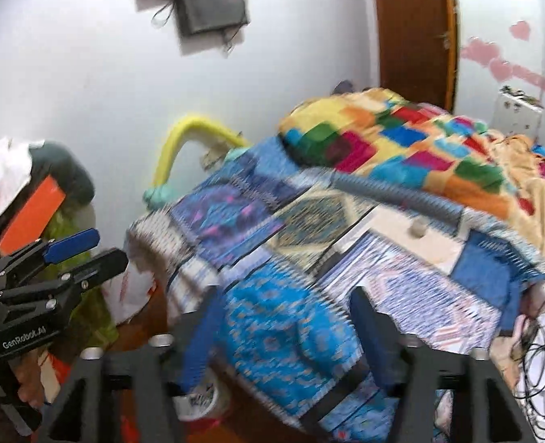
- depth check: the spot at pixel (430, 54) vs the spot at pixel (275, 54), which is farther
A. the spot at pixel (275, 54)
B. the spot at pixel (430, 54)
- B
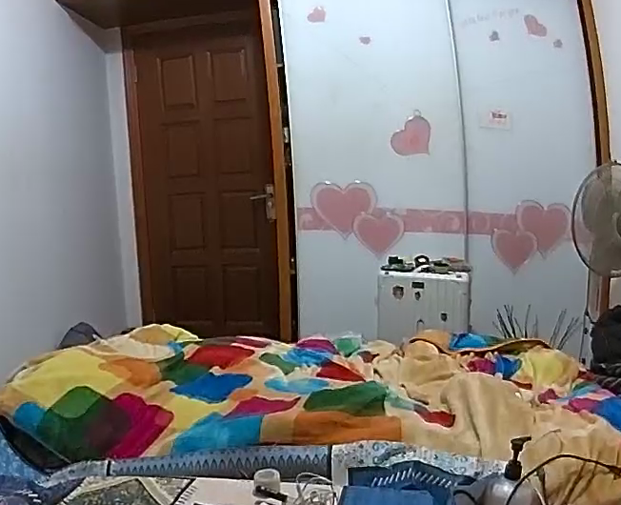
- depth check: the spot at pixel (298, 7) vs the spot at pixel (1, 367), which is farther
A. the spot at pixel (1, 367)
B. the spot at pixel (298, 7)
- B
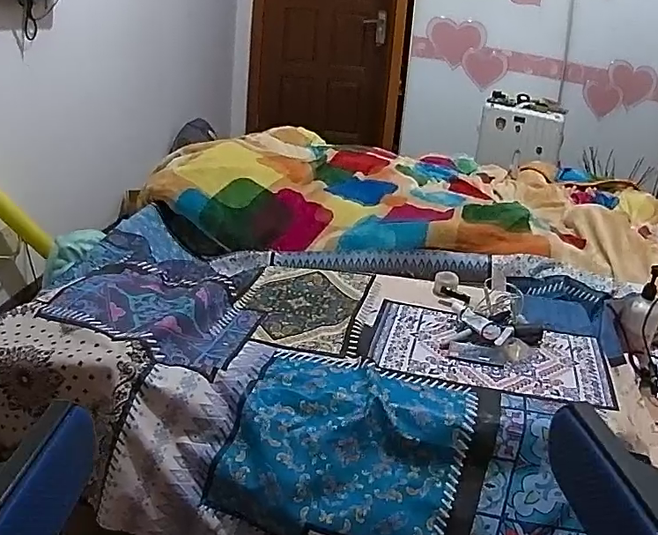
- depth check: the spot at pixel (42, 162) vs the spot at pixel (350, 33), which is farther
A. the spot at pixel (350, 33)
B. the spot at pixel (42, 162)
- A
